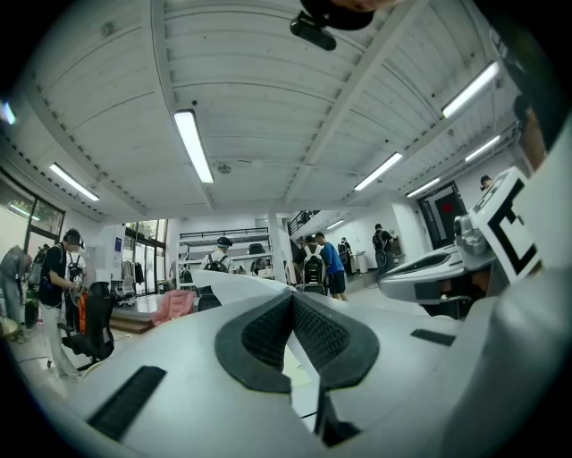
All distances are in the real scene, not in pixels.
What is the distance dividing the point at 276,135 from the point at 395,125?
6.356 ft

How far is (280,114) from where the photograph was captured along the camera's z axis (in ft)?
4.531

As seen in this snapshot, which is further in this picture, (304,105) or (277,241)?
(277,241)

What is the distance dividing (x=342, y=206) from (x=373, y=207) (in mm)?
1242

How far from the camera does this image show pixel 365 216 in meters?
4.632

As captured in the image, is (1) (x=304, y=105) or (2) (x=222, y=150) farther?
(2) (x=222, y=150)

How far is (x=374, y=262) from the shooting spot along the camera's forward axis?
4.343 metres

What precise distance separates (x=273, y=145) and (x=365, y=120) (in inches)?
56.00

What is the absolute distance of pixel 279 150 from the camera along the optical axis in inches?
77.83

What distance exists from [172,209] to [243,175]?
2.132 meters

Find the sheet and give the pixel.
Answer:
[234,288]

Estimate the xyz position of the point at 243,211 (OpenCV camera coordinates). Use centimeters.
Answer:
(-115.3, -41.9, 329.9)

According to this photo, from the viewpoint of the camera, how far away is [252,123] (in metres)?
1.442

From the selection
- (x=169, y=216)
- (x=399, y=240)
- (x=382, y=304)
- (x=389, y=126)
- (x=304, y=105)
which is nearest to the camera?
(x=304, y=105)

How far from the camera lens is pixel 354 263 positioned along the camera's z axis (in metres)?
4.964

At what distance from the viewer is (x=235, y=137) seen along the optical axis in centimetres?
158.2

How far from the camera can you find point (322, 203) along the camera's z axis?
4.030m

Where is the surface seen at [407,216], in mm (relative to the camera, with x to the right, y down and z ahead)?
(4141, -393, 3853)
